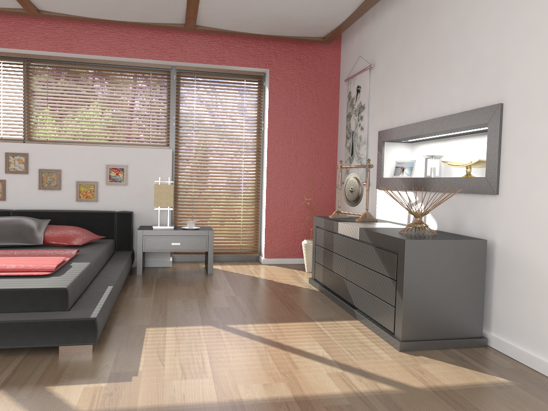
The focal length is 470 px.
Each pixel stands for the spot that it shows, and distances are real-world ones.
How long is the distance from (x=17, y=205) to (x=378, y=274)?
3.53 m

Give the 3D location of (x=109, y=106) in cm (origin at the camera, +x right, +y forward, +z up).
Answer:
(-173, 498, 104)

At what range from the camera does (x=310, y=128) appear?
5206mm

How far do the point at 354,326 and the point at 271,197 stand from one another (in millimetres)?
2370

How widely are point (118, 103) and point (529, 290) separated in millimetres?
4191

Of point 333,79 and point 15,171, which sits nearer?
point 15,171

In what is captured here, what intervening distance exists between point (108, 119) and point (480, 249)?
12.5 ft

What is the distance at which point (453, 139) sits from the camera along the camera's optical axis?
3544 mm

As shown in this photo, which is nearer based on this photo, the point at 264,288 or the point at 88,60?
the point at 264,288

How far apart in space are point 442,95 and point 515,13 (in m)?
0.76

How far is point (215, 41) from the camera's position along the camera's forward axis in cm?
494

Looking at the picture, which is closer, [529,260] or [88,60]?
[529,260]

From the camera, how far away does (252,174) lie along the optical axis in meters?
5.27

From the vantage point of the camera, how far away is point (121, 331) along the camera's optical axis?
2772mm

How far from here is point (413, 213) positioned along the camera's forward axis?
2.85 m

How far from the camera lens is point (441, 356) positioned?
252cm

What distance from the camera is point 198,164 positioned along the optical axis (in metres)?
5.21

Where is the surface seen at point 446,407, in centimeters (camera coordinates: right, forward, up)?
(70, 193, -82)

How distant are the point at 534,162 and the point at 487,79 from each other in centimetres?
64

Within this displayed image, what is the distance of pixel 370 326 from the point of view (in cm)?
293

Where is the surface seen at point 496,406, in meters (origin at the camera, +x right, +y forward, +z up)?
(0.92, 1.95, -0.83)

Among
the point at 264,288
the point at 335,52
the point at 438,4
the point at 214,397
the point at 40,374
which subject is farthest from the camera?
the point at 335,52

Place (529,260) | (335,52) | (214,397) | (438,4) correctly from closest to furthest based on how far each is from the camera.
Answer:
(214,397), (529,260), (438,4), (335,52)
